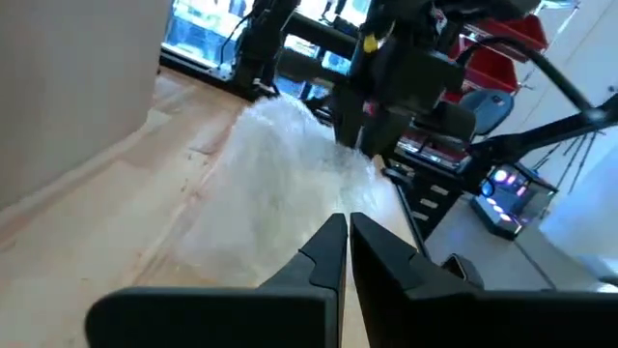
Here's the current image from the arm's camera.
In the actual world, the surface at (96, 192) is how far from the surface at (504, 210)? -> Around 301.8 cm, point to point.
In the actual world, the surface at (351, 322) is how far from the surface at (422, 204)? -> Around 58.3 cm, point to point.
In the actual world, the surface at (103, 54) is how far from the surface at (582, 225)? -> Around 359.9 cm, point to point.
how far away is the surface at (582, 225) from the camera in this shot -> The surface at (582, 225) sits about 273.2 cm away.
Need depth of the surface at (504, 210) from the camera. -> About 266.5 cm from the camera.
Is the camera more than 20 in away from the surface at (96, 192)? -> no
